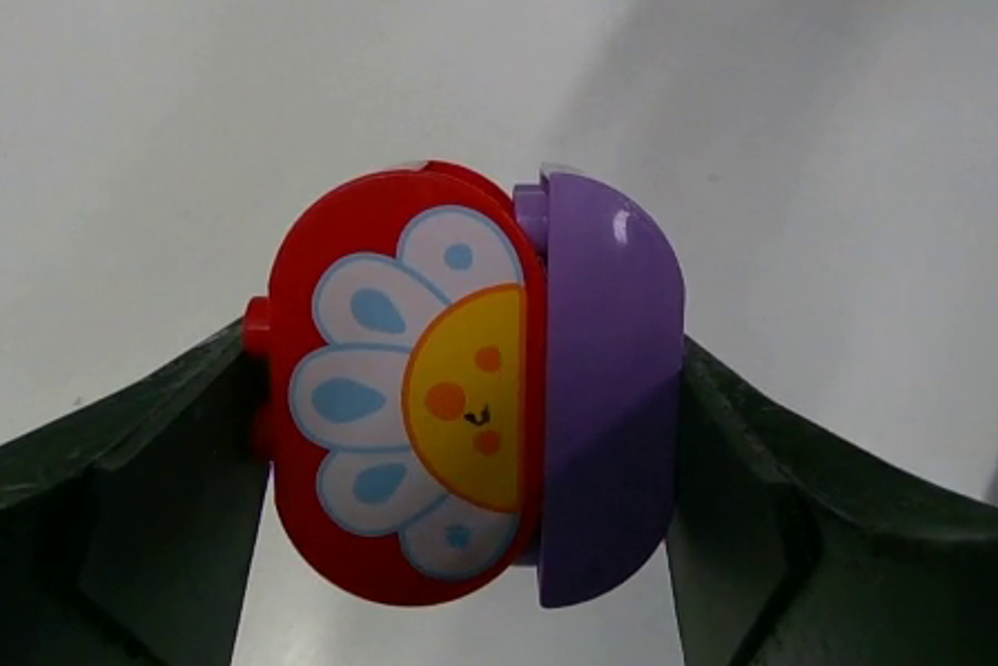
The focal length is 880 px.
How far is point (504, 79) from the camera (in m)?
0.360
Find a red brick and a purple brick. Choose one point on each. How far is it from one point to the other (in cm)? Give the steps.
Red brick: at (384, 402), depth: about 12.1 cm
Purple brick: at (609, 379), depth: about 12.1 cm
Gap across the image: about 3.1 cm
Depth gap = 12.1 - 12.1 = 0.0 cm
Total distance = sqrt(gap across the image^2 + depth gap^2) = sqrt(3.1^2 + 0.0^2) = 3.1 cm
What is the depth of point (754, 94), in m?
0.364
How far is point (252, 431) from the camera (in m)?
0.130
